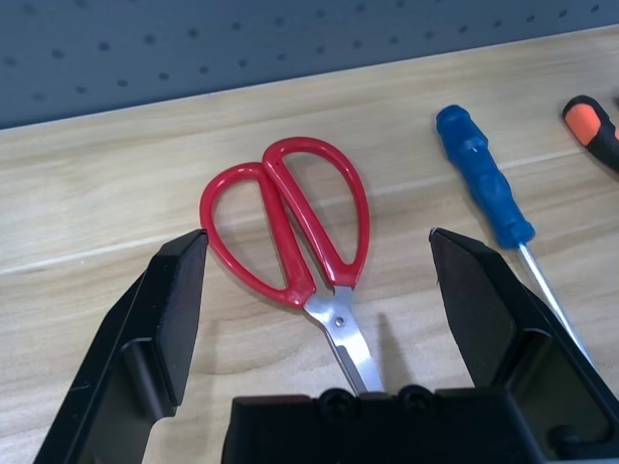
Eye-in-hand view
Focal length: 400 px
point column 471, row 79 camera range: 27.0 centimeters
point column 285, row 354 camera range: 18.9 centimeters
point column 60, row 272 camera range: 20.7 centimeters
the scissors seen at column 294, row 242 camera range: 20.6 centimeters
point column 421, row 287 camera range: 20.1 centimeters
point column 164, row 399 camera range: 9.0 centimeters
